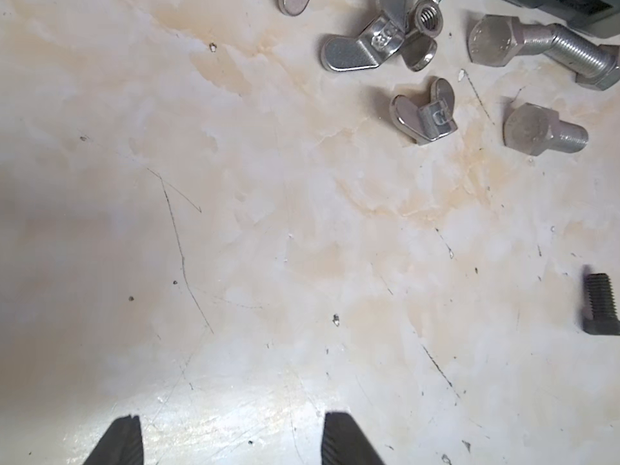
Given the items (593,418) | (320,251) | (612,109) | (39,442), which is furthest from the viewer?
(612,109)

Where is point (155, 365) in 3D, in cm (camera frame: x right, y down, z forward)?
(-5.9, 4.7, 15.9)

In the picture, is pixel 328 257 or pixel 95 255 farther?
pixel 328 257

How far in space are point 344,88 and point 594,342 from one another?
0.698 feet

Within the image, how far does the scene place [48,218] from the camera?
140 mm

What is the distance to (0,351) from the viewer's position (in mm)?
131

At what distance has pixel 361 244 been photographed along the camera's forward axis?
0.213 m

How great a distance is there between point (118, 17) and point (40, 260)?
93mm

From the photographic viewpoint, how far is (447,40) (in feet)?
0.813

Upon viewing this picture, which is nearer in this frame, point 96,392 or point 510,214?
point 96,392

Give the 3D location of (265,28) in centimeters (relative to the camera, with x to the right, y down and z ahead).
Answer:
(-2.1, -8.6, 18.8)

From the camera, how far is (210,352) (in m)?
0.171

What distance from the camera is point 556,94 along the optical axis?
0.967 feet

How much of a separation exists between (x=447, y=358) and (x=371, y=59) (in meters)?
0.142

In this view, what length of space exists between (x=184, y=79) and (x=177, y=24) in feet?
0.071

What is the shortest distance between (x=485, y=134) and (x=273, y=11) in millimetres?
137

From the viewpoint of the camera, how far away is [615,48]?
0.950ft

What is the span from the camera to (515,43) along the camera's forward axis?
238 mm

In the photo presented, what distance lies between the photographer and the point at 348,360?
20.6cm

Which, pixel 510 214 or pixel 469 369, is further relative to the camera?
pixel 510 214

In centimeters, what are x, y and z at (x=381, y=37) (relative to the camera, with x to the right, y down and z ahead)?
(3.1, -8.4, 20.3)

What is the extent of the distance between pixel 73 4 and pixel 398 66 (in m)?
0.157

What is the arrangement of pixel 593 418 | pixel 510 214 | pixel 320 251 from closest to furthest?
pixel 320 251, pixel 510 214, pixel 593 418
